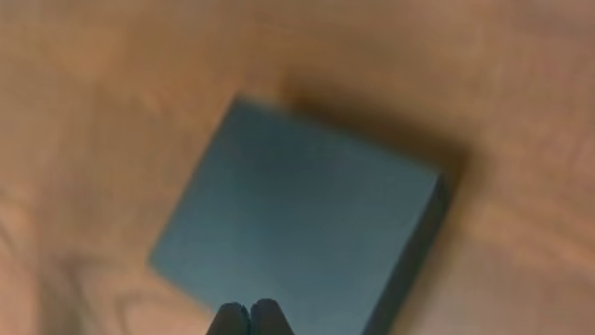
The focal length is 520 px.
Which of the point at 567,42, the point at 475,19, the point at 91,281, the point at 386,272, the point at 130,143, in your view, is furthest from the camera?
the point at 130,143

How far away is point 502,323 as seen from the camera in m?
0.42

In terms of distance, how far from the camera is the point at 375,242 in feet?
1.29

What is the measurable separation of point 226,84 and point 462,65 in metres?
0.26

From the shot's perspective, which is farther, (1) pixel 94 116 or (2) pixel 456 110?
(1) pixel 94 116

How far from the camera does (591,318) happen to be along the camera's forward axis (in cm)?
40.6

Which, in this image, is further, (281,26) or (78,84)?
(78,84)

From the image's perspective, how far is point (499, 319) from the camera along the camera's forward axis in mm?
427

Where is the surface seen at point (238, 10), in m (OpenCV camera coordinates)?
(-0.073, -0.194, 0.625)

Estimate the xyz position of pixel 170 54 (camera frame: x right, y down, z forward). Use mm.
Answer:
(-164, -145, 646)

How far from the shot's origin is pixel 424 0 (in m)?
0.54

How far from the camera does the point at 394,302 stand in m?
0.42

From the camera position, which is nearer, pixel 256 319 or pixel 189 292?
pixel 256 319

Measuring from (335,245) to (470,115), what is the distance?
0.605 feet

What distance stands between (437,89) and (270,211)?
20.2cm

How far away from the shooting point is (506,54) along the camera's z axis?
0.49m

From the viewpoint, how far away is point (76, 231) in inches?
24.25

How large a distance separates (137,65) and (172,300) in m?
0.31

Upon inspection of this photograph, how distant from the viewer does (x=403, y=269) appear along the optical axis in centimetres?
40.4

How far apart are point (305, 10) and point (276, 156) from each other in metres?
0.22

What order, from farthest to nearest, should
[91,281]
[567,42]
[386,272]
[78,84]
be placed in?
[78,84], [91,281], [567,42], [386,272]

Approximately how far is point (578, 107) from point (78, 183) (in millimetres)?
552

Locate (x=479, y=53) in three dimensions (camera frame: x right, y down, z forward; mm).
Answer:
(168, -107, 497)
